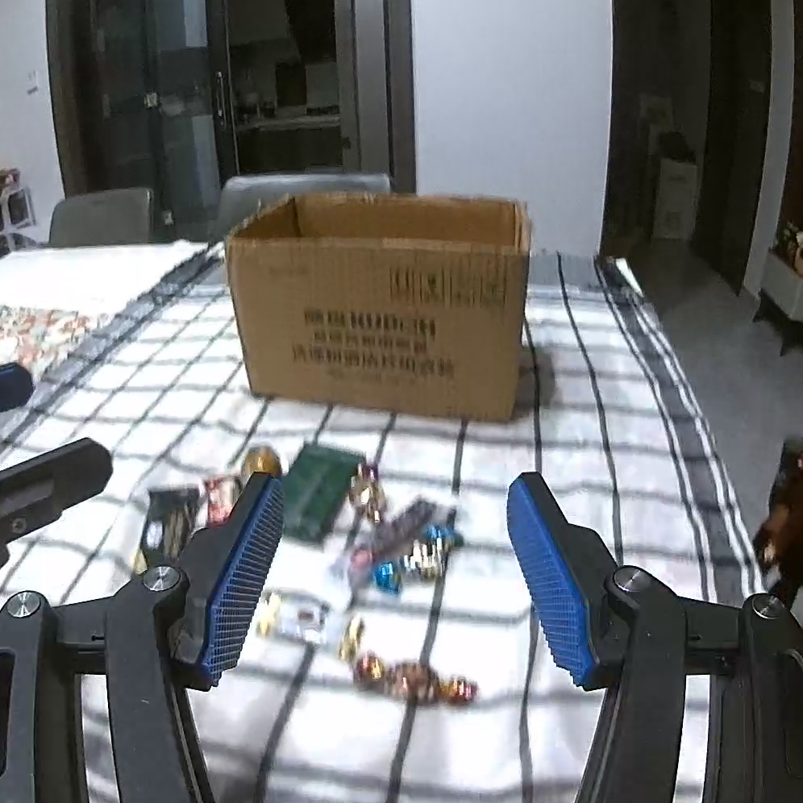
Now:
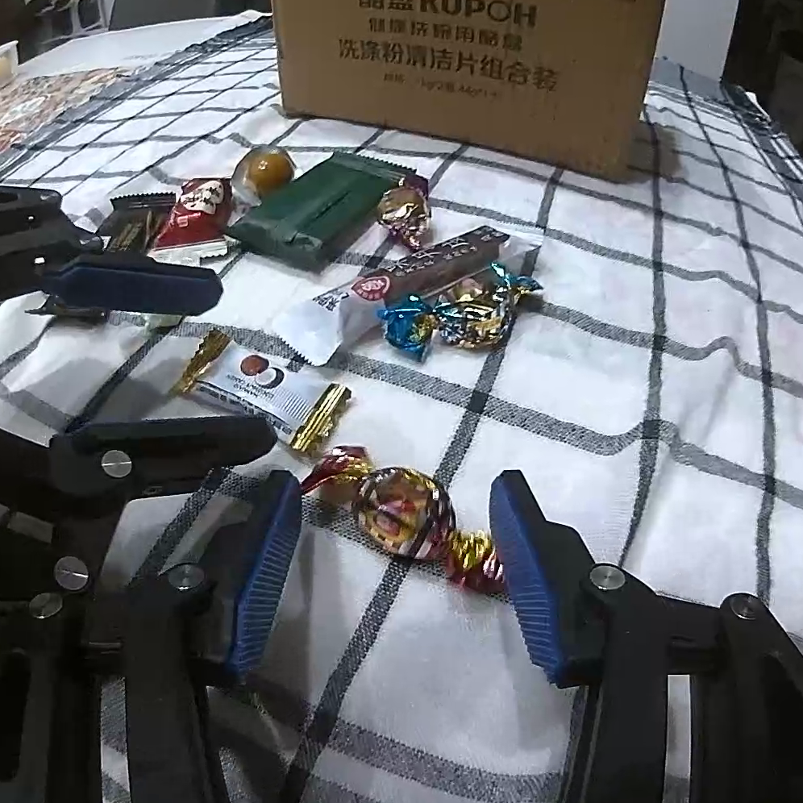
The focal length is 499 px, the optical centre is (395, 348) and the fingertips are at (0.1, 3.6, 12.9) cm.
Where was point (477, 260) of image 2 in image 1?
[419, 524]
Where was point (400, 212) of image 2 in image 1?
[364, 496]
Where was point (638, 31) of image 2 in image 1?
[509, 326]
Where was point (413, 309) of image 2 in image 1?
[388, 567]
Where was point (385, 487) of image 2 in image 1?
[394, 670]
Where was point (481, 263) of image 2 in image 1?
[422, 525]
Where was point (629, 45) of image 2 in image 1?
[503, 337]
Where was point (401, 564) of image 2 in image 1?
[412, 705]
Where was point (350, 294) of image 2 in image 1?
[350, 566]
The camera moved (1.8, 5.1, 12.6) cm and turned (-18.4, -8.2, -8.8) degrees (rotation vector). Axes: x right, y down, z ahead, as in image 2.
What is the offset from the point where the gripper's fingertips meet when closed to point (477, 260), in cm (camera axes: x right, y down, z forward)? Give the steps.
Same point in image 1: (419, 524)
Lens distortion: too large to triangulate
Estimated depth: about 18.6 cm
Right of the camera = (x - centre x) * depth / focal length = (477 - 395) * 18.6 / 499 = 3.1 cm
Down from the camera = (y - centre y) * depth / focal length = (260 - 348) * 18.6 / 499 = -3.3 cm
Offset = (right, down, depth) - fingertips = (3.1, -3.3, 18.6) - (0.1, 3.6, 12.9) = (3.0, -6.9, 5.7) cm
Would closing now pinch that exact spot? no
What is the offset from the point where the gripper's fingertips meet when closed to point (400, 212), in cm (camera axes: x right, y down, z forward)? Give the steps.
Same point in image 1: (364, 496)
Lens distortion: too large to triangulate
Estimated depth: about 20.7 cm
Right of the camera: about 0.2 cm
Down from the camera: about -5.8 cm
Offset = (right, down, depth) - fingertips = (0.2, -5.8, 20.7) - (0.1, 3.6, 12.9) = (0.1, -9.4, 7.8) cm
Would closing now pinch that exact spot? no
